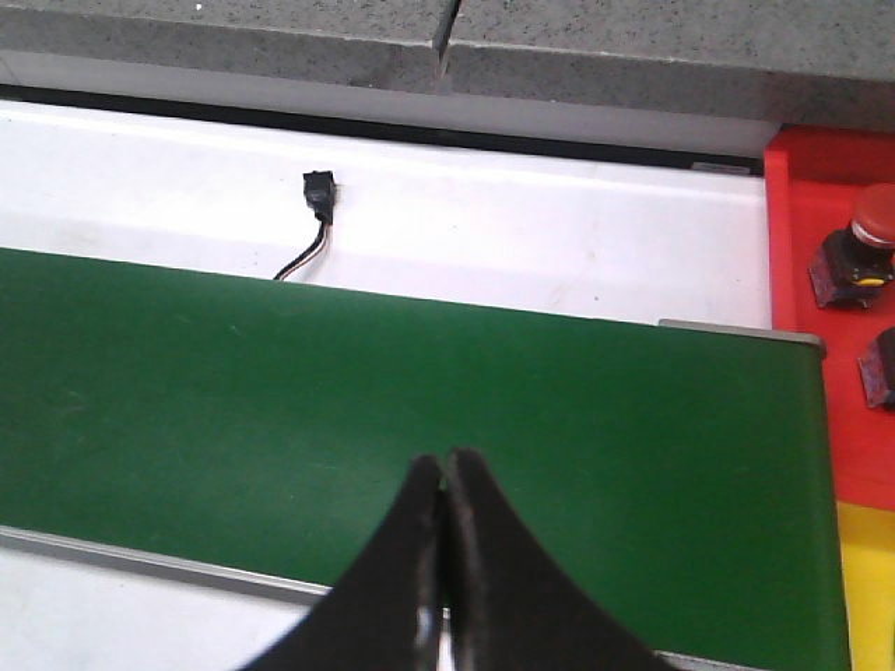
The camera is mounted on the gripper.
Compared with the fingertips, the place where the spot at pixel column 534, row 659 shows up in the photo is lower.
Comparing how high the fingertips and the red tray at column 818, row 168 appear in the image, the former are lower.
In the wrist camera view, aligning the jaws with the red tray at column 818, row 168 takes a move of 0.240 meters right and 0.004 meters up.
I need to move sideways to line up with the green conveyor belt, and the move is 0.117 meters left.
